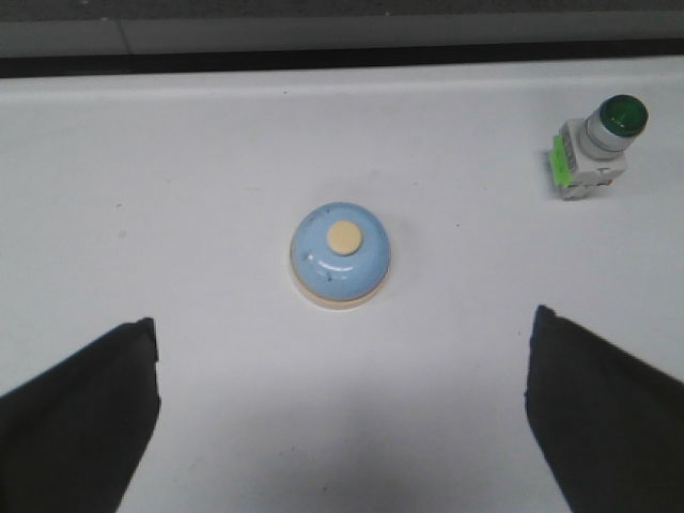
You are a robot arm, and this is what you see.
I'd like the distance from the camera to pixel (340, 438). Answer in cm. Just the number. 29.3
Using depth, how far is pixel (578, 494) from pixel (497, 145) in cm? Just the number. 30.6
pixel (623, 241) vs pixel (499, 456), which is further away pixel (623, 241)
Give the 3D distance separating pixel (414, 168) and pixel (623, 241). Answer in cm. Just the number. 14.6
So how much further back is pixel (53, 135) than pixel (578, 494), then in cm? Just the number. 25.7
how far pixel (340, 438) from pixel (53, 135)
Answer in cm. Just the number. 26.3
